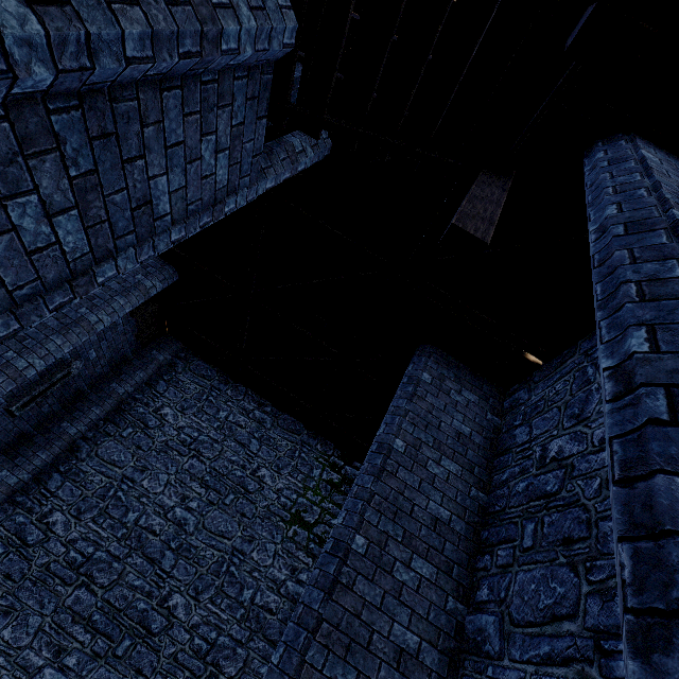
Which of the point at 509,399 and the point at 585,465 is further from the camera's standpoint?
the point at 509,399

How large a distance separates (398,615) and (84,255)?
4.78 m

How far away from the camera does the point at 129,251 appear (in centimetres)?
277

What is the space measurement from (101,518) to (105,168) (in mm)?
9451

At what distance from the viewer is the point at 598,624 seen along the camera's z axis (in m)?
2.73

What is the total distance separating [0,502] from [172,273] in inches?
262

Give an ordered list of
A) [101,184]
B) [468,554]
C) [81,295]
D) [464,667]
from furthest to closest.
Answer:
[468,554], [464,667], [81,295], [101,184]

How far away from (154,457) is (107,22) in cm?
1018

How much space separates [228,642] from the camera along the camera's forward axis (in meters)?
7.85

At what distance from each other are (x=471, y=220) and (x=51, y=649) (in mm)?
11021

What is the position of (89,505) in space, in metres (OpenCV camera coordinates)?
(-6.28, 4.17, 8.53)

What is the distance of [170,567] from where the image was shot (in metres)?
8.31

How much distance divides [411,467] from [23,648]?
348 inches

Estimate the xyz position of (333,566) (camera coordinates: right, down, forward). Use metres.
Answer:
(-0.07, 2.71, 4.06)

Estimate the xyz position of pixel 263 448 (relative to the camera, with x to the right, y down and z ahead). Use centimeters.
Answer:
(-238, 342, 1067)

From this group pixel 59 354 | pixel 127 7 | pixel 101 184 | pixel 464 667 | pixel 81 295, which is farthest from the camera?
pixel 59 354

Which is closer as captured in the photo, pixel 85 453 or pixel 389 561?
pixel 389 561

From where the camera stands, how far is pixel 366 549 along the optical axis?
4.22m

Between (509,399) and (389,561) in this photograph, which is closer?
(389,561)

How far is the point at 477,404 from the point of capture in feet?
20.3

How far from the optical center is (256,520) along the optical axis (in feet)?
31.0

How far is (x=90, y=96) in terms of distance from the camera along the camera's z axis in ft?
6.25

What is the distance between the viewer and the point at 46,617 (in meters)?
7.21
